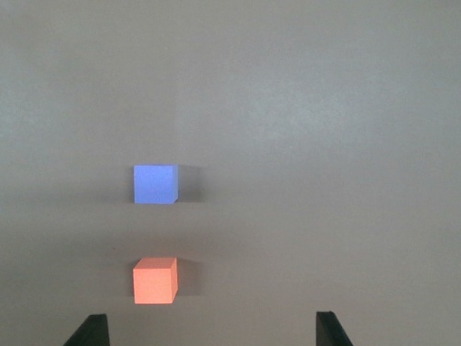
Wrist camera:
(1) For a person standing where the camera is and facing the same way, which hand, left or right, is nearer to the blue block at pixel x=155, y=180?
Solution: left
(2) In a horizontally flipped, selfie-style version of this photo, is the blue block at pixel x=155, y=180 on the left or right?
Solution: right
(3) If you crop this photo from the top edge downward, is the blue block at pixel x=155, y=180 the last of the two to be cut away, compared with the orange block at pixel x=155, y=285?
Solution: no
